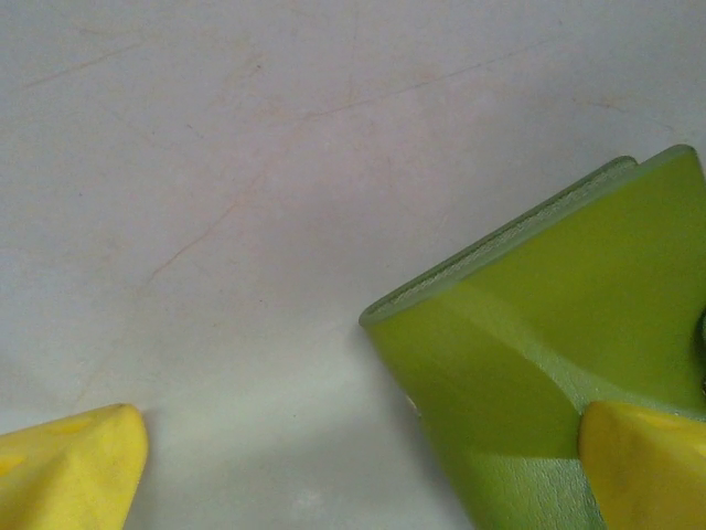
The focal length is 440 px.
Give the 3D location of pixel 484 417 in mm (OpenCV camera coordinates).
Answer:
(27, 31, 88)

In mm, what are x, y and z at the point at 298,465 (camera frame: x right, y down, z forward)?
(-13, 47, 101)

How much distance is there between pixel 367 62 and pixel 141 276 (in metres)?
0.070

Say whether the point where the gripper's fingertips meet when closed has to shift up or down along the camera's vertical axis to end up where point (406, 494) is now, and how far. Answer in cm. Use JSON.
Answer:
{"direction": "down", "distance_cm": 2.0}

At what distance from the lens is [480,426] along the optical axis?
8.8cm

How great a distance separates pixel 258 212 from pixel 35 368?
0.061 metres

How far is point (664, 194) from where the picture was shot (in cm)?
8.6

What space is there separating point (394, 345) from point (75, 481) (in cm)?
6.1

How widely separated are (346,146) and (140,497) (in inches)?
3.68

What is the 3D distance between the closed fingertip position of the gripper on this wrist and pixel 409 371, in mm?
18

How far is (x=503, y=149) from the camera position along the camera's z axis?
0.102 m

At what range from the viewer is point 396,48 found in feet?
0.325

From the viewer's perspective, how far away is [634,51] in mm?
104

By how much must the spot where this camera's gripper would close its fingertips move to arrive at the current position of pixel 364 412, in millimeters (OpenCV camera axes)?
(1, 0, 9)

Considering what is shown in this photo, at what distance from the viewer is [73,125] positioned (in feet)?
0.309

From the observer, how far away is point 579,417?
9.0 centimetres

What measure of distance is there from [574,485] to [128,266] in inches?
4.22

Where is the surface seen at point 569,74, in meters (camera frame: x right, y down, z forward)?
(0.052, -0.045, 0.103)

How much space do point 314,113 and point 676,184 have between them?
0.077 metres

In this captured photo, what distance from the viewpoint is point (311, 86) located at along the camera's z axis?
0.098 m

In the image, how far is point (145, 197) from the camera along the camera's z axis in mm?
96

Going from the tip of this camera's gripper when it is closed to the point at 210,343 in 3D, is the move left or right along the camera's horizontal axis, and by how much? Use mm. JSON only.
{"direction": "left", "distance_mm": 34}
